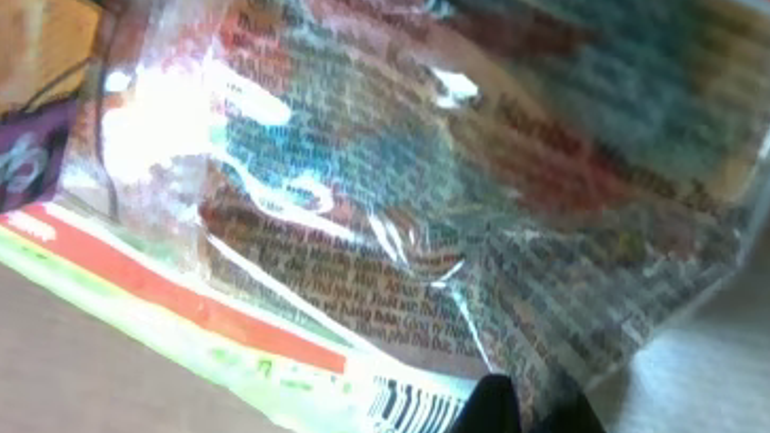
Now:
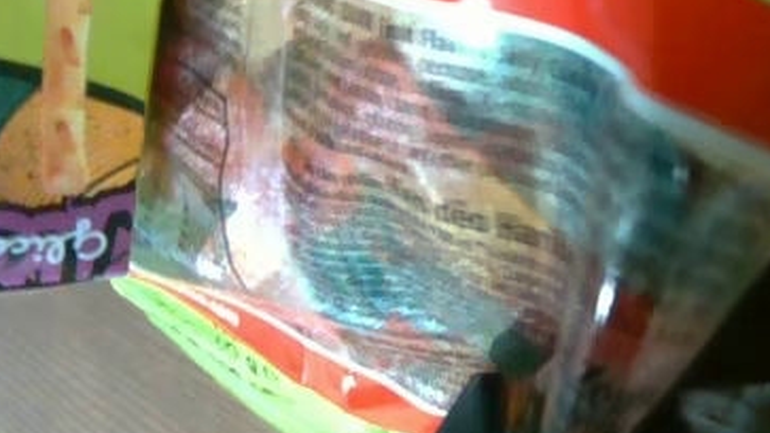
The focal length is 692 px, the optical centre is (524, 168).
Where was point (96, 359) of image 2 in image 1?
out of view
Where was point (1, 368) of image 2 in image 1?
out of view
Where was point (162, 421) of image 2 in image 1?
out of view
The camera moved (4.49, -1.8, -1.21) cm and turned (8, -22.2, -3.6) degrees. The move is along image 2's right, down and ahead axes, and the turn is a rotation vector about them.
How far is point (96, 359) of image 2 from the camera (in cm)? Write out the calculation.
Same point in image 1: out of view, so can't triangulate
Estimated depth ≈ 20.7 cm
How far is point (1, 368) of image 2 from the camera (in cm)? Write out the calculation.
Same point in image 1: out of view, so can't triangulate
Estimated depth ≈ 26.9 cm
